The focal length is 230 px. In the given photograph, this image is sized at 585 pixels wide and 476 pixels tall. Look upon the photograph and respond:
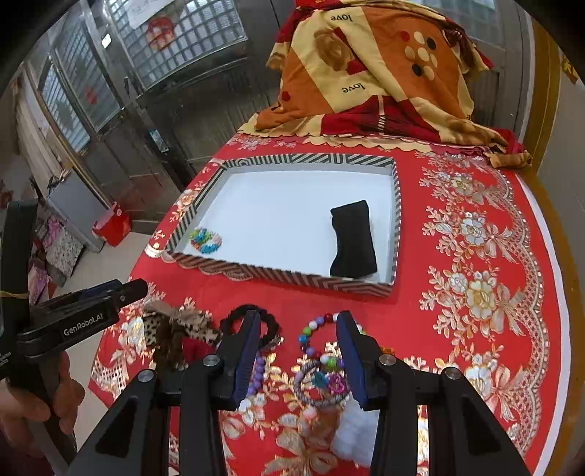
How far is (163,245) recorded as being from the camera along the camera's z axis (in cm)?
37.6

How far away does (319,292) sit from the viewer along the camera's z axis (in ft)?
0.86

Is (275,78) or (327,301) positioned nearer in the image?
(327,301)

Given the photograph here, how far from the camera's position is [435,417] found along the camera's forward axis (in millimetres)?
54

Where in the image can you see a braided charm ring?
[320,384]

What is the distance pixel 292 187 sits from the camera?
37.3 cm

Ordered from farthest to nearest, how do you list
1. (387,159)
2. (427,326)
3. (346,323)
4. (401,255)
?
(387,159), (401,255), (427,326), (346,323)

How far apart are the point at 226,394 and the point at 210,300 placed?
0.798ft

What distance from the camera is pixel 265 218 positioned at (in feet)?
1.14

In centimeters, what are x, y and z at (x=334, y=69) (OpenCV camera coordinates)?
(10.1, -48.4, 41.8)

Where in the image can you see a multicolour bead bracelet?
(314, 333)

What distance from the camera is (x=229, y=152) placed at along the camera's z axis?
51.2 cm

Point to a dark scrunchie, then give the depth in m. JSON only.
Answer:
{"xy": [175, 329], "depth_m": 0.256}

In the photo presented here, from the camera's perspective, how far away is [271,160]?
15.53 inches

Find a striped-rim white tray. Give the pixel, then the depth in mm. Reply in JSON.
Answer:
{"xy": [396, 219], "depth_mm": 262}

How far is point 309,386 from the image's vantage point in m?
0.21

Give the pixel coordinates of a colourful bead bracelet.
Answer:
(206, 240)

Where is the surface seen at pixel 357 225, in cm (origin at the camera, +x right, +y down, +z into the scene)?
(7.4, -4.0, 25.7)

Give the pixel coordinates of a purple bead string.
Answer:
(257,373)

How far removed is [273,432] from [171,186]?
1.44 m

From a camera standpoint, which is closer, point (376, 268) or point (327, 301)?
point (376, 268)

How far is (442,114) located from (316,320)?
1.661 ft

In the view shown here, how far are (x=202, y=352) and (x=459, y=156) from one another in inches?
22.23
